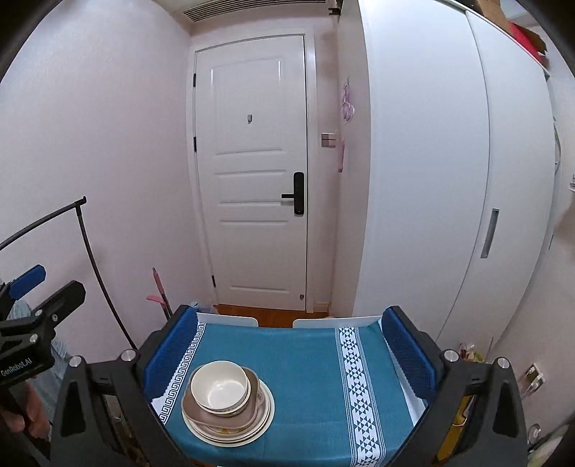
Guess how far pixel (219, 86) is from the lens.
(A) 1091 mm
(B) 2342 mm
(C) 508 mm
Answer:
A
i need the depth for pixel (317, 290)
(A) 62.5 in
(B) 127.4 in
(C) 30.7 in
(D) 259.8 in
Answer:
A
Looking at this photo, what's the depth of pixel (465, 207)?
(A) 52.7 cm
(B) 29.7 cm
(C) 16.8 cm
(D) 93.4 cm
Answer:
A
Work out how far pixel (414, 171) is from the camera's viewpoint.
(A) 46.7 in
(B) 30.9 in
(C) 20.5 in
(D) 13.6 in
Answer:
C
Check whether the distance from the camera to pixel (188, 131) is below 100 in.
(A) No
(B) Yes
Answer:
B
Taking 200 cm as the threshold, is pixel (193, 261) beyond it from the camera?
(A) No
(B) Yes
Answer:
A
